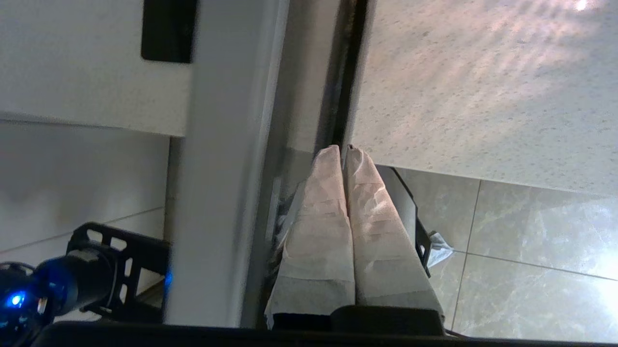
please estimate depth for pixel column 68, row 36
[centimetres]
47.1 centimetres
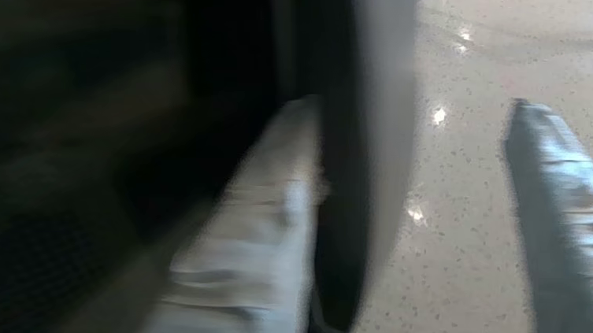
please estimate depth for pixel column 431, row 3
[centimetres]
56.3 centimetres
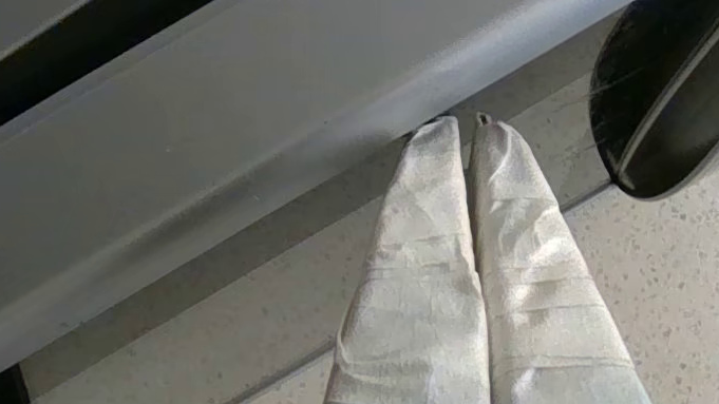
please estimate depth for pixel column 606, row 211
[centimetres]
36.3 centimetres
